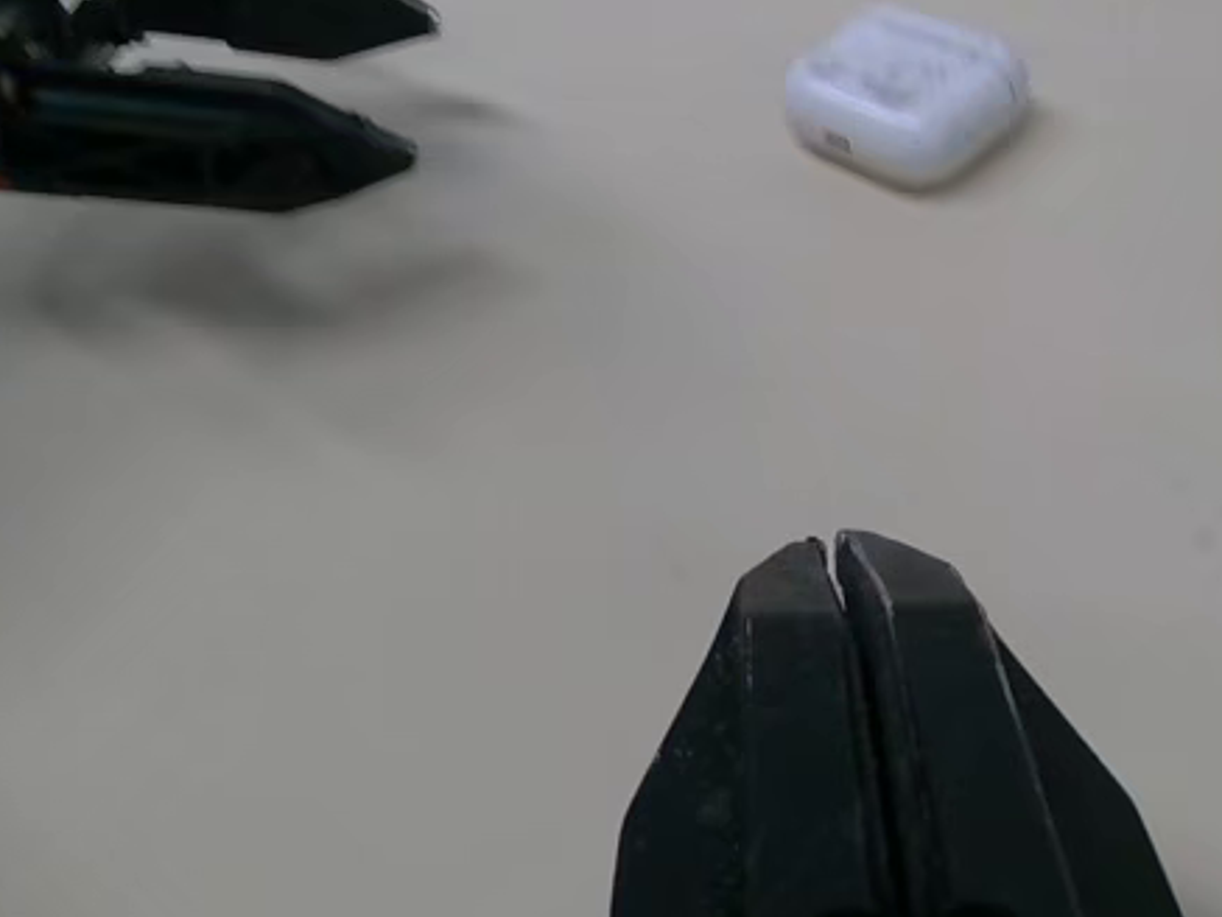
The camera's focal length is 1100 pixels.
- Let's figure out how wide the case is. Roughly is fine. Don't use digits.
- Two inches
- Tell me the distance between the camera and the case. Roughly is fine. Don't use digits.
- Ten inches
